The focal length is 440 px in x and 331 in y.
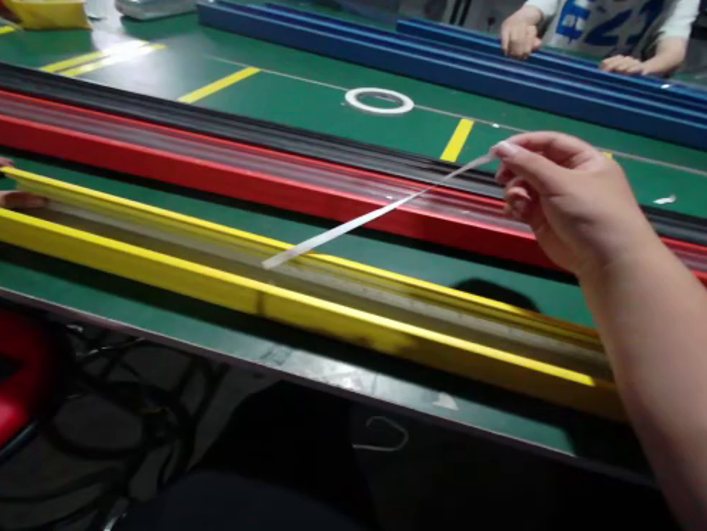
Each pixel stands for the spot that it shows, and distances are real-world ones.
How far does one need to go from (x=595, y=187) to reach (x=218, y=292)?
28.7 cm

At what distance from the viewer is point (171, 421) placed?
996 millimetres

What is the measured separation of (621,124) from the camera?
0.712 metres

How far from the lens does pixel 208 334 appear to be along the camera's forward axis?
36.5cm

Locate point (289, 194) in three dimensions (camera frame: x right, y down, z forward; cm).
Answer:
(-6.1, -9.3, 44.5)

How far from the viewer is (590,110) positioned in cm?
71.2

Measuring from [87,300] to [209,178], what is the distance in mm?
185

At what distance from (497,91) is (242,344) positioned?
0.705 metres

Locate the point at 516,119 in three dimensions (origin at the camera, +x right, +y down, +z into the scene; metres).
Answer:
(0.299, -0.353, 0.781)

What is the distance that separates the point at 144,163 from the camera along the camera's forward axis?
18.30 inches

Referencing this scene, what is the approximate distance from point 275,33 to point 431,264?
2.348 ft

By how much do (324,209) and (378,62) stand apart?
21.54 inches

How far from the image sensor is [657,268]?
25.3 cm

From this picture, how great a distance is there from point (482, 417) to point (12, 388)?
480 millimetres

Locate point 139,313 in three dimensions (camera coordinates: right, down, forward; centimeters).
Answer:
(-17.0, 5.1, 37.5)

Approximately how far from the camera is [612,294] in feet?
0.867

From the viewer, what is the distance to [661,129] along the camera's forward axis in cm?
70.3

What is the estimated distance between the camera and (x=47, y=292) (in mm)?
388
